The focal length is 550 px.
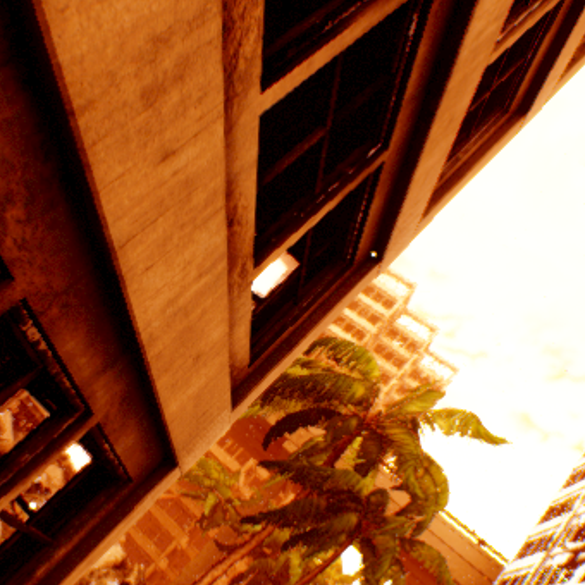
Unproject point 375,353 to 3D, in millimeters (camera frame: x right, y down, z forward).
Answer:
(10104, 8146, 73317)

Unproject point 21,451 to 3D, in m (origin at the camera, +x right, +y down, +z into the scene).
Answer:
(-1.54, 0.91, 2.85)

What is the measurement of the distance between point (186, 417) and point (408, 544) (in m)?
12.4

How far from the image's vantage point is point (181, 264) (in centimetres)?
269

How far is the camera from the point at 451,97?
466cm

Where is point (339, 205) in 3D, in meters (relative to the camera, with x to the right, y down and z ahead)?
(0.46, -0.93, 6.33)

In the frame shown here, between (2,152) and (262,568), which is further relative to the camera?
(262,568)

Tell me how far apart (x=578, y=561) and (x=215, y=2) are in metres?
32.8

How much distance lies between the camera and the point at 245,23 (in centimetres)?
231

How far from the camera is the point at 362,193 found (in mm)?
4942

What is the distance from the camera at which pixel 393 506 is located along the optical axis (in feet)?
132

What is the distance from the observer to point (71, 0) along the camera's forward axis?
1445mm

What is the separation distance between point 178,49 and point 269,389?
15407 mm

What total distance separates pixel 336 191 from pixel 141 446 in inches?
95.1

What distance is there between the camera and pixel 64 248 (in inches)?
83.5

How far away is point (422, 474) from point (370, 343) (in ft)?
188

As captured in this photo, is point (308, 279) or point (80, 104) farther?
point (308, 279)

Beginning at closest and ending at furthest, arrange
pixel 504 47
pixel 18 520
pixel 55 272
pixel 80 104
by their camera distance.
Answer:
pixel 80 104 < pixel 55 272 < pixel 18 520 < pixel 504 47

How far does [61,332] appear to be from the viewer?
2403 mm

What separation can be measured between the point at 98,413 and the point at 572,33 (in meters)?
6.45

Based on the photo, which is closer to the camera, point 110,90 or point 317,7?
point 110,90

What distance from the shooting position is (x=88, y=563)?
4.22m

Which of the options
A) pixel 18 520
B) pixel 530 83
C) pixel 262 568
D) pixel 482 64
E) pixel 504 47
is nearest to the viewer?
pixel 18 520
